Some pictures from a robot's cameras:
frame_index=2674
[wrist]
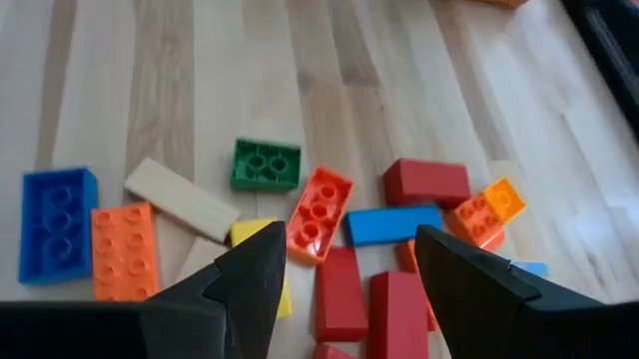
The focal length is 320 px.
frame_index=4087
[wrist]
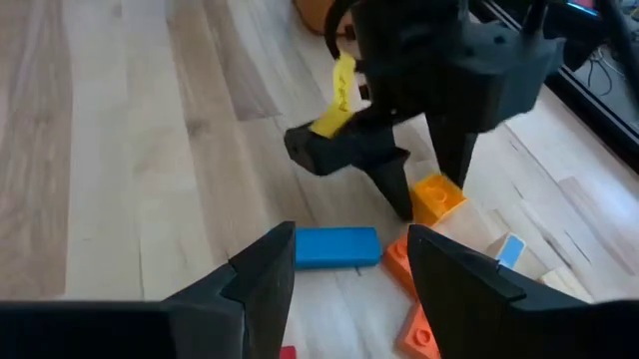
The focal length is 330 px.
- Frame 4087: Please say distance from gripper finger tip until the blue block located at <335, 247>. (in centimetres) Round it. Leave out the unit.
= 11
